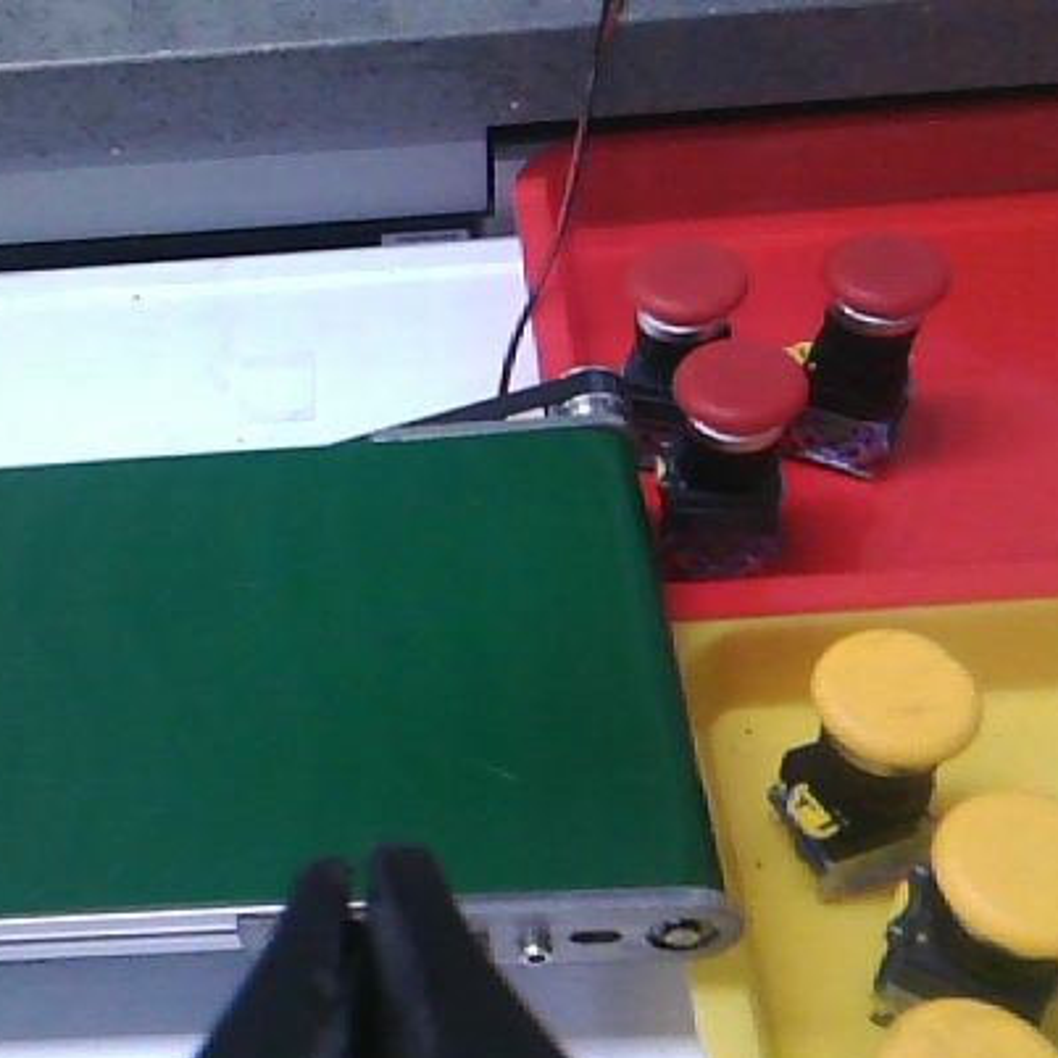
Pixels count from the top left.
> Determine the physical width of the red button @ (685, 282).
approximately 3.5 cm
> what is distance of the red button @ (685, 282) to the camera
approximately 40.8 cm
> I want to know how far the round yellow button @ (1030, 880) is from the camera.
approximately 27.5 cm
